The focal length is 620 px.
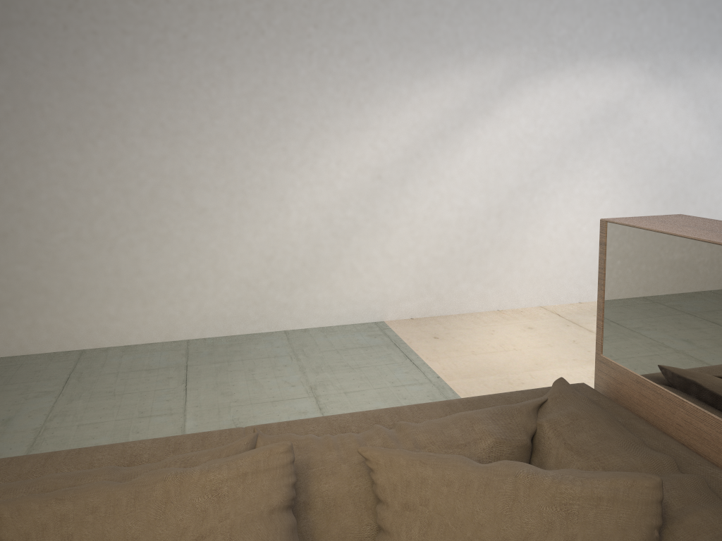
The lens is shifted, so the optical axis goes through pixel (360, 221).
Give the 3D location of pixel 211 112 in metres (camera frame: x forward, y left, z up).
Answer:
(3.65, 0.88, 0.64)

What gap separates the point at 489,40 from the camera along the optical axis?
4.02m

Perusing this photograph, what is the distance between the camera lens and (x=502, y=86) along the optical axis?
4081 millimetres

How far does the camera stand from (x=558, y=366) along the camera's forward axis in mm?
3238

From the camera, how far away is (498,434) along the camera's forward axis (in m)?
1.17

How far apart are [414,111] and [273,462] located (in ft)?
10.5

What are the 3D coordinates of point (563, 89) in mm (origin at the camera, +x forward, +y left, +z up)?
(4195, -1364, 892)

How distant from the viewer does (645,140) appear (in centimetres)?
441

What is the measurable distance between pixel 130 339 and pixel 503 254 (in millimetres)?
2447

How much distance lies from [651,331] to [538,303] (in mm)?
3137

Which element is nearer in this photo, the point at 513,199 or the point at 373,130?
the point at 373,130

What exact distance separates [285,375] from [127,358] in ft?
3.15

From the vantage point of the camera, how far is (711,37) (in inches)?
175

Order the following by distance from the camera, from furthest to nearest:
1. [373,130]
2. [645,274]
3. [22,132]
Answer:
[373,130] > [22,132] > [645,274]

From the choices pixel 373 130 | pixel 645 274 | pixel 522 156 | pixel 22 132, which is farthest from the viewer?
pixel 522 156

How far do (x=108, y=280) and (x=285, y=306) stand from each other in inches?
41.4

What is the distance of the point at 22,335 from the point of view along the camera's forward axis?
11.6ft

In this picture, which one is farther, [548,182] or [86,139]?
[548,182]

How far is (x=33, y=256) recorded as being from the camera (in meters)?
3.51

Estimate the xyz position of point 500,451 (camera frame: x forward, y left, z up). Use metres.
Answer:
(1.15, -0.26, -0.42)

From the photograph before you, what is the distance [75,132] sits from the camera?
3.48 meters

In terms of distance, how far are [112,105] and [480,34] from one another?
90.0 inches
